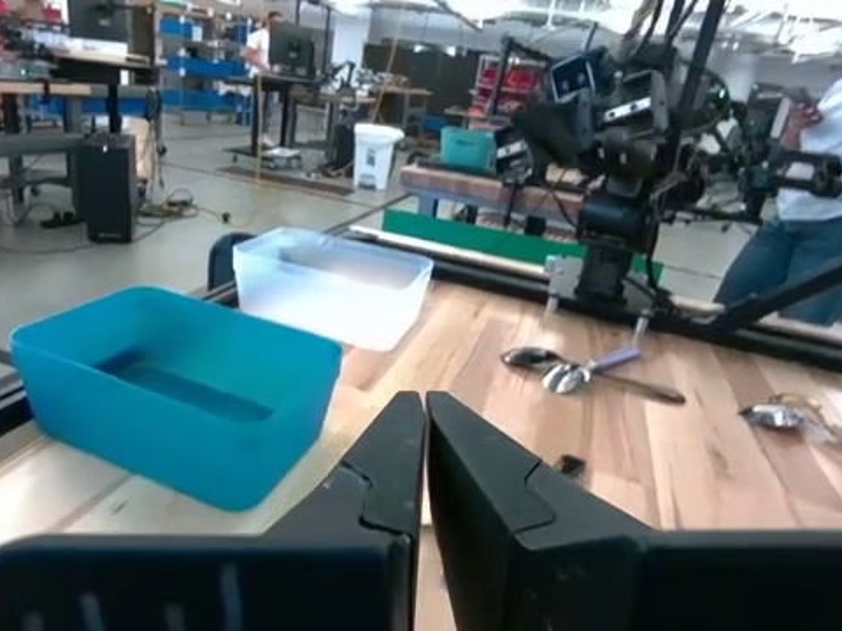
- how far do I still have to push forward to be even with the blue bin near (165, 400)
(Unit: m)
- Something like 0.180 metres.
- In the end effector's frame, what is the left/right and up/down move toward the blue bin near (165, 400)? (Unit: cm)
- It's 12.5 centimetres to the left and 9.2 centimetres down in the gripper's frame.
